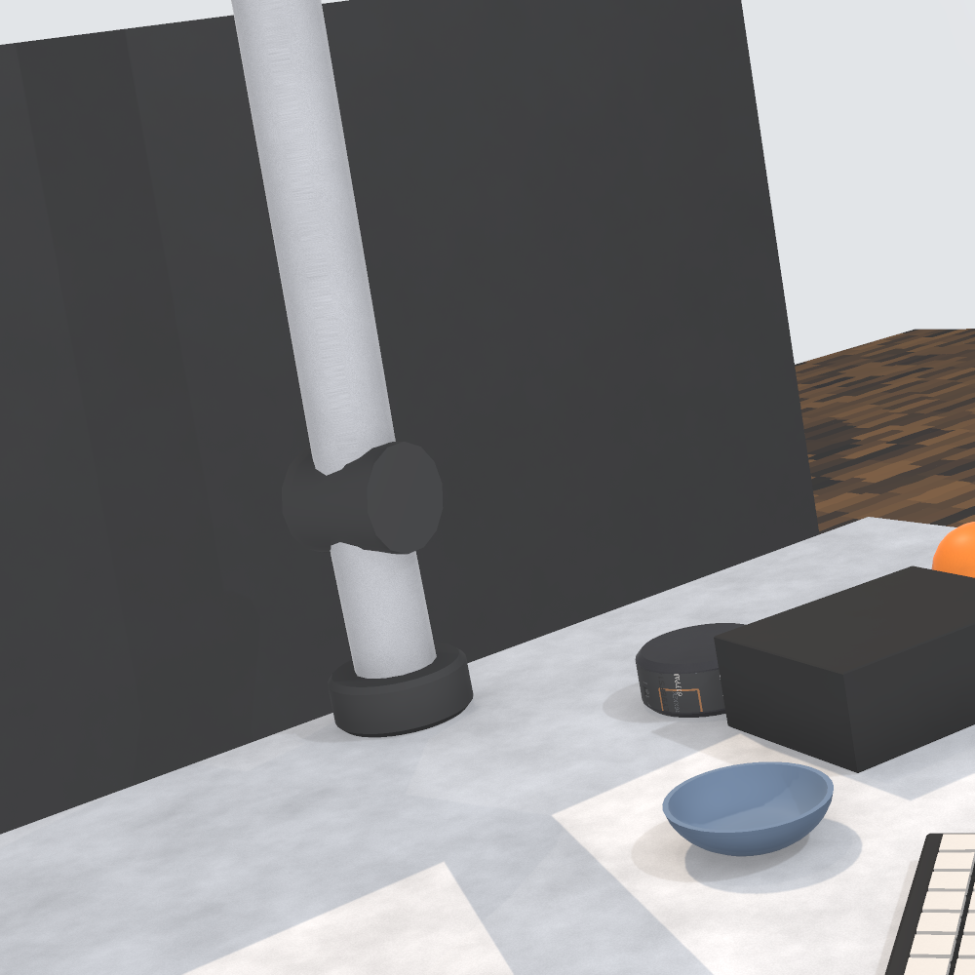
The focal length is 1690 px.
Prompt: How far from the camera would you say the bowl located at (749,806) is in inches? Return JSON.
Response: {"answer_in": 34.5}

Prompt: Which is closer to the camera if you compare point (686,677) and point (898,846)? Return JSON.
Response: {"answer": "point (898,846)"}

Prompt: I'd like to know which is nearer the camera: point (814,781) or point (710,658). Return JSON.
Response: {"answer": "point (814,781)"}

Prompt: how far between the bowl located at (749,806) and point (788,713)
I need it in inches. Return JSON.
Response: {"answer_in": 3.5}

